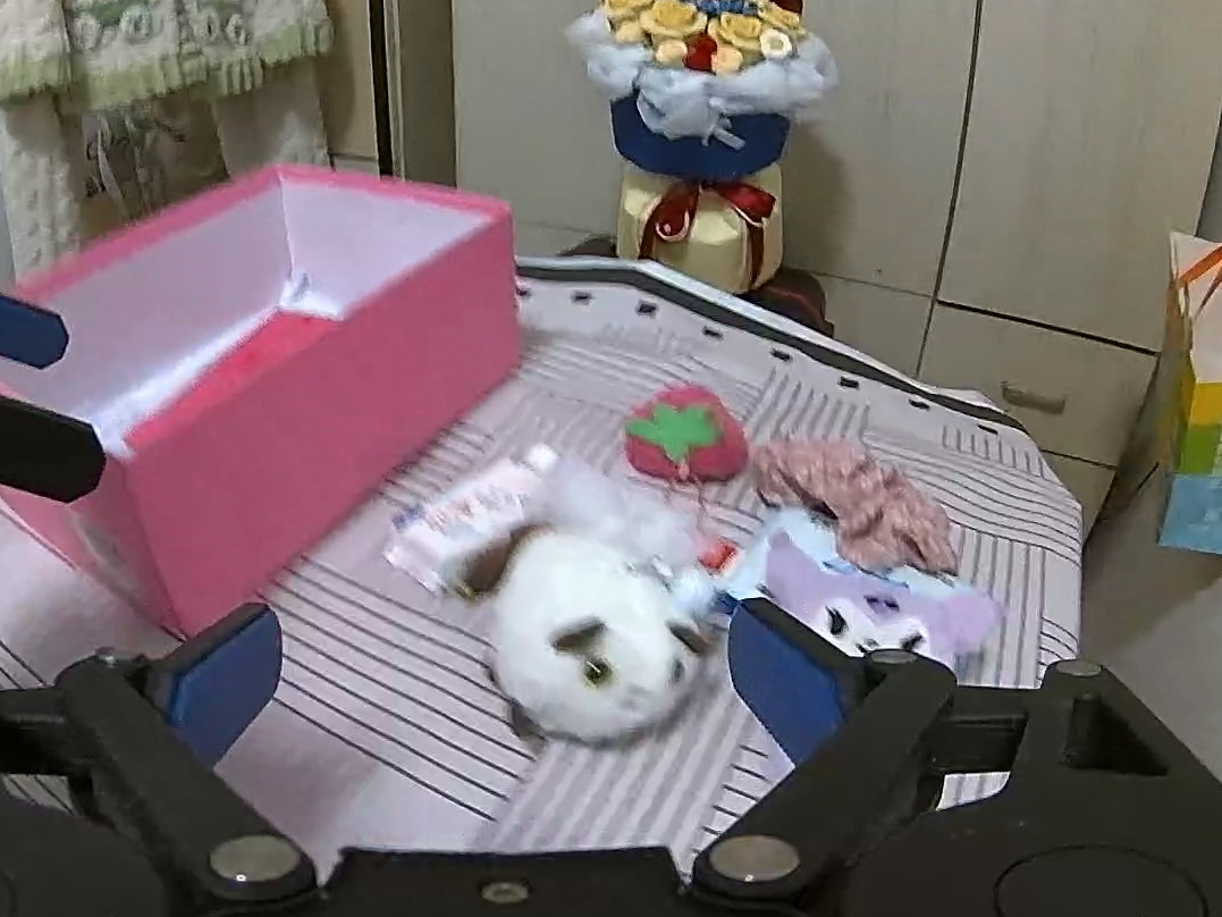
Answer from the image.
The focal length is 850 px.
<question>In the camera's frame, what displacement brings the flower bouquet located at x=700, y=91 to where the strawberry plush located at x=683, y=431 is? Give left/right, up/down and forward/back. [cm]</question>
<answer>Left by 9.7 cm, then down by 33.0 cm, then back by 32.3 cm.</answer>
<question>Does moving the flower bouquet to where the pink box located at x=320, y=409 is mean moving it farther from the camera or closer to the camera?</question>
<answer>Closer.</answer>
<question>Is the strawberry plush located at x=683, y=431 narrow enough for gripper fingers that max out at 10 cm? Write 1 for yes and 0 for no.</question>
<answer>1</answer>
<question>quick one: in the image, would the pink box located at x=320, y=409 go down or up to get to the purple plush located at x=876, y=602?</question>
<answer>Down.</answer>
